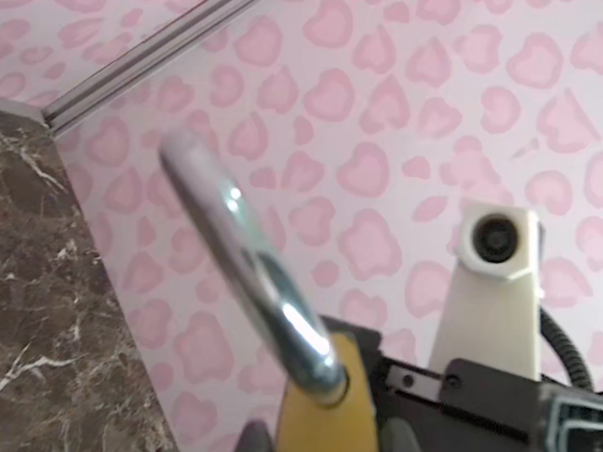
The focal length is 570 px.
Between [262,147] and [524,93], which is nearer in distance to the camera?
[524,93]

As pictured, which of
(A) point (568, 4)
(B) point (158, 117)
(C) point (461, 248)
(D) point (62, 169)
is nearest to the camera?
(C) point (461, 248)

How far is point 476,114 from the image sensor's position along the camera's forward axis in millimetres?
733

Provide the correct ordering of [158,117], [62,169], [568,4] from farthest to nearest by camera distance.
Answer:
[158,117] > [62,169] > [568,4]

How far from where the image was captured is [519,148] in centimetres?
72.4

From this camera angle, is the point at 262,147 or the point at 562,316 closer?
the point at 562,316

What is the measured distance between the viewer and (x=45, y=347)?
598 mm

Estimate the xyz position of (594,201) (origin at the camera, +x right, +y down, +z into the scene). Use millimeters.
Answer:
(372, -32, 708)

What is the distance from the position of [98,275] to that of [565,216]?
593 millimetres

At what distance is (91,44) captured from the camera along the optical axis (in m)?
0.738

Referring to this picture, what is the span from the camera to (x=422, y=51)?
743 millimetres

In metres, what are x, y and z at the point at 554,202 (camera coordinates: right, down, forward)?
(0.324, -0.031, 0.718)

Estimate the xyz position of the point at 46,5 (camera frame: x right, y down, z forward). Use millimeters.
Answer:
(-289, -237, 626)

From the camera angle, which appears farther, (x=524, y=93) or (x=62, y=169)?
(x=62, y=169)

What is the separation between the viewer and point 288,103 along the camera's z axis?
786mm

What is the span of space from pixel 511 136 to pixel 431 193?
12.6 cm

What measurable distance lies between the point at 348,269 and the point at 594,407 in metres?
0.580

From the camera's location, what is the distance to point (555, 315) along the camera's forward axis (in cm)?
72.3

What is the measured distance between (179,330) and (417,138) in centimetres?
40.9

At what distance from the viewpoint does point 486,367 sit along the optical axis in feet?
0.829

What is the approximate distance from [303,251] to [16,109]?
417 mm

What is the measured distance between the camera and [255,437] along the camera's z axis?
9.4 cm

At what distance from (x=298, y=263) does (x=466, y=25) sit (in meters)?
0.378
